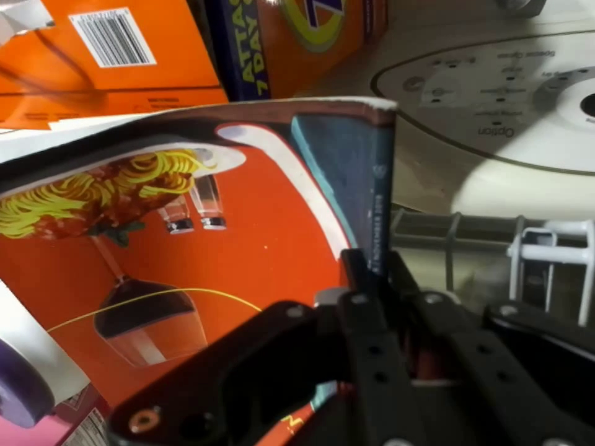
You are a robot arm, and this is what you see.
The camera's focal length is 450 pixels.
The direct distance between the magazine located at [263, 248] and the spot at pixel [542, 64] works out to 11.9 inches.
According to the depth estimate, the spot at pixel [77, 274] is 7.7 inches from the camera.
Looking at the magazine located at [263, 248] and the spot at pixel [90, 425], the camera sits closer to the magazine located at [263, 248].
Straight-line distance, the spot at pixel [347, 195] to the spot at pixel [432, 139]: 9.0 inches.
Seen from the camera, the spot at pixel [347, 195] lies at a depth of 6.2 inches.
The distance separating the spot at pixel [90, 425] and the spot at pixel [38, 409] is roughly 2.9 inches.
